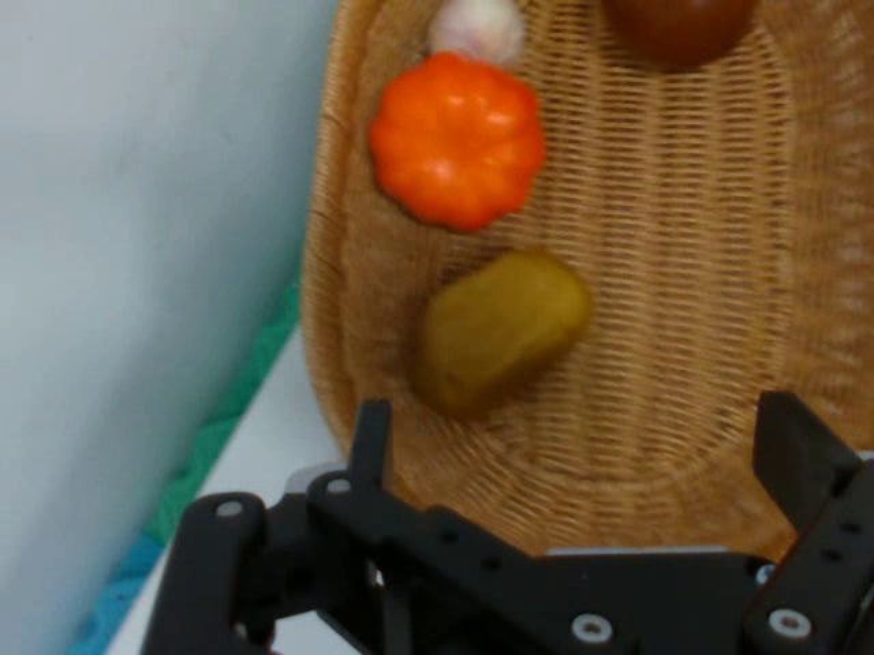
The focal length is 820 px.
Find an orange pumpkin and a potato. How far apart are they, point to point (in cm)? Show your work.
Orange pumpkin: pixel (459, 138), depth ≈ 38.0 cm
Potato: pixel (497, 332), depth ≈ 37.3 cm
Gap across the image ≈ 9.1 cm
Depth gap = 38.0 − 37.3 = 0.7 cm
Distance = √(gap across the image² + depth gap²) = √(9.1² + 0.7²) = 9.1 cm
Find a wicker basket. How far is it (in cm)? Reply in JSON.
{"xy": [683, 273], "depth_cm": 40.8}
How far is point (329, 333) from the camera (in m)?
0.38
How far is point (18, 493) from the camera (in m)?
0.58
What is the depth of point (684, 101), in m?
0.42
